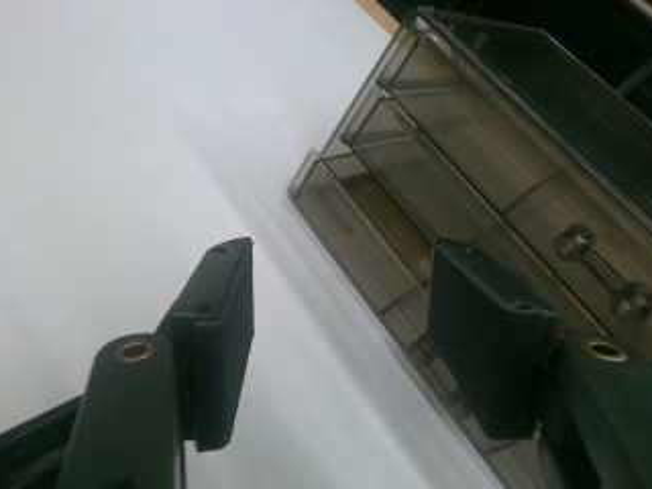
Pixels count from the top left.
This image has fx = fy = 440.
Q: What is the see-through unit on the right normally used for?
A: Storing small items
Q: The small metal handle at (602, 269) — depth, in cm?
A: Its depth is about 15.2 centimetres.
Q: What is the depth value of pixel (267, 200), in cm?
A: Looks like 21.9 centimetres.
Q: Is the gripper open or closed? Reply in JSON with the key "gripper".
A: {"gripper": "open"}
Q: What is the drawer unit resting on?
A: A white surface
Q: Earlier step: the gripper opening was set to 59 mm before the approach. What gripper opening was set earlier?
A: 59 mm
